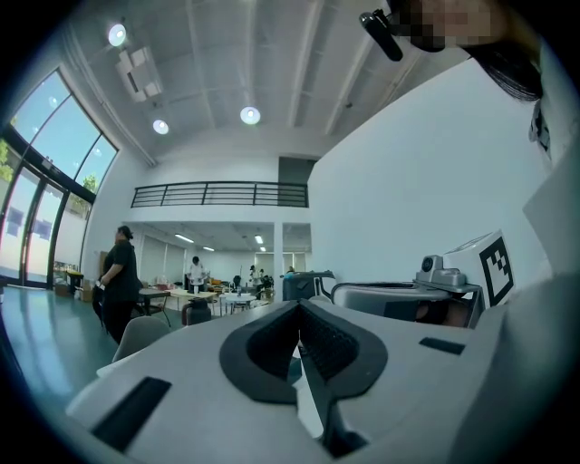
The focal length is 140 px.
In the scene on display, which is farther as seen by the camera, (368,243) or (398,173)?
(368,243)

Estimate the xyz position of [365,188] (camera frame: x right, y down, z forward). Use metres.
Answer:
(0.892, -0.550, 1.553)

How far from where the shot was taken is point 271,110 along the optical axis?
3457 millimetres

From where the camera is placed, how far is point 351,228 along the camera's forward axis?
1.825 meters

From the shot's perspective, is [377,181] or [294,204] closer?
[377,181]

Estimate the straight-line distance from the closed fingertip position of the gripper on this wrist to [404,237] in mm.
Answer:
1287

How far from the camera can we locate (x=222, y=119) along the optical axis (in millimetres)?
3404

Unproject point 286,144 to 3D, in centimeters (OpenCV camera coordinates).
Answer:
(-24.4, -296.2, 416.1)

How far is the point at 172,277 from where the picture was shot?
4414 mm

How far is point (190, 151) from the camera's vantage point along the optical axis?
362.0 cm

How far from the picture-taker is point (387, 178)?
1.191 metres

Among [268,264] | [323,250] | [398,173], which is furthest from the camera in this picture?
[268,264]

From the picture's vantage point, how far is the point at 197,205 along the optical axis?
10.597 feet

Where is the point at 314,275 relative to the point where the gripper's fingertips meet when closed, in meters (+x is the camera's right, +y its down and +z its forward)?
(0.262, 0.516, 1.605)

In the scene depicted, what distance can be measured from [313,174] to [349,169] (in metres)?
2.025

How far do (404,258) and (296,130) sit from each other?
5130 mm

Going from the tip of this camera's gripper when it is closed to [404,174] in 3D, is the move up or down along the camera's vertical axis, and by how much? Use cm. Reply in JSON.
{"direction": "up", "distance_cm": 57.3}

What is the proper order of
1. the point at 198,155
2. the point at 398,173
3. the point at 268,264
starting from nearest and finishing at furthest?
1. the point at 398,173
2. the point at 198,155
3. the point at 268,264

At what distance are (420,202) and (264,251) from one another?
221.24 inches

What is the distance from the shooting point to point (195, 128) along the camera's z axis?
341.8 centimetres

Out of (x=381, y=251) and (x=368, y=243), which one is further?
(x=368, y=243)

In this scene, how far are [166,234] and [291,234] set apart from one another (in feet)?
16.227

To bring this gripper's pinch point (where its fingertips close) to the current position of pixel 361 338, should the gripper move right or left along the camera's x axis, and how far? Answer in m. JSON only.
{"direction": "right", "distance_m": 0.024}

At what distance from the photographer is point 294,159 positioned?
14.367 feet

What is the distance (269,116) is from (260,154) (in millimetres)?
1333

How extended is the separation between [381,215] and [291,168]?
3686mm

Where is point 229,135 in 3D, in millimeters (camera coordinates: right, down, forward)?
(-2211, -3330, 3885)
